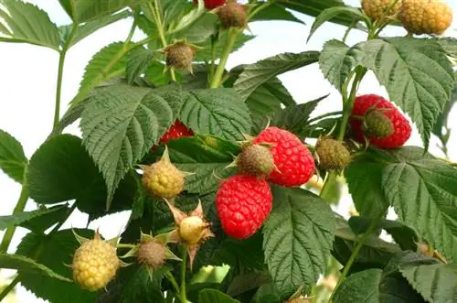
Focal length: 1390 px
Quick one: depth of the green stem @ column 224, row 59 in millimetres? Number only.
615

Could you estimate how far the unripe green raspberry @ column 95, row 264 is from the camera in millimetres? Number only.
508

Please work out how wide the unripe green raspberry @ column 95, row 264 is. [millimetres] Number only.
19

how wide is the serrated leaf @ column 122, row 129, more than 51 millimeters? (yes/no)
no

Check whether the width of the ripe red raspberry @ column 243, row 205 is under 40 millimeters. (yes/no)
yes

